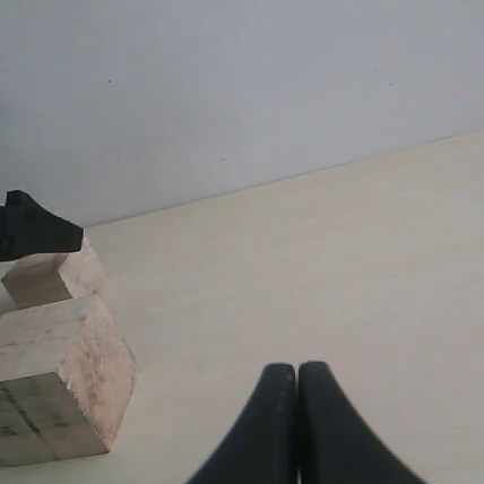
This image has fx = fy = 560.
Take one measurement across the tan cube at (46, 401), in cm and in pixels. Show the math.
Real size ≈ 10.9 cm
Endpoints: (28, 309), (58, 460)
Apparent size = √((58 − 28)² + (460 − 309)²) = 154 px
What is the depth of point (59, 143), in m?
0.64
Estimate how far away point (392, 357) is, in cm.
38.8
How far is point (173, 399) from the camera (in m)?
0.41
